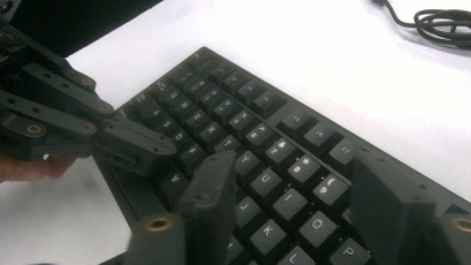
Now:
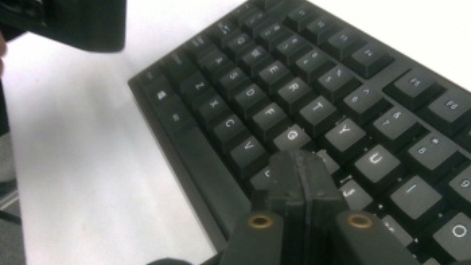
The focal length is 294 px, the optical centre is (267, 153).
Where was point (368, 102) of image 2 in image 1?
[263, 137]
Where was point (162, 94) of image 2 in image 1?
hidden
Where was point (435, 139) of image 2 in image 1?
[305, 159]
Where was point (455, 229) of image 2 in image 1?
[314, 223]
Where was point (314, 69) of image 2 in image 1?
[227, 114]
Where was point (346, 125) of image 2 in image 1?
[246, 156]
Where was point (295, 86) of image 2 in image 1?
[212, 129]
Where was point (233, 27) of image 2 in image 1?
[169, 85]
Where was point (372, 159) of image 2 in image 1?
[263, 179]
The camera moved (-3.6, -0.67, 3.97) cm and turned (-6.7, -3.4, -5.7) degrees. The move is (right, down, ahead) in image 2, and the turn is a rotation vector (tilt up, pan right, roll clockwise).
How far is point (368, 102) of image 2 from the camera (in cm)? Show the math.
Same point in image 1: (263, 137)
Lens distortion: small
Without the rotation = (263, 137) rotated by (6.7, 3.4, 5.7) degrees = (284, 103)
Parallax in x = 284 - 368 = -84 px
Pixels from centre = 284 - 267 = 17 px
Depth = (focal length × move right - pixels from centre × move ahead) / parallax = (294 × (-3.6) - 17 × 3.97) / (-84) = (-1058.4 - 67.49) / (-84) = -1125.89 / (-84) = 13.4 cm
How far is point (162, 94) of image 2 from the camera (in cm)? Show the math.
Same point in image 1: hidden, so can't triangulate
Estimated depth ≈ 17.6 cm
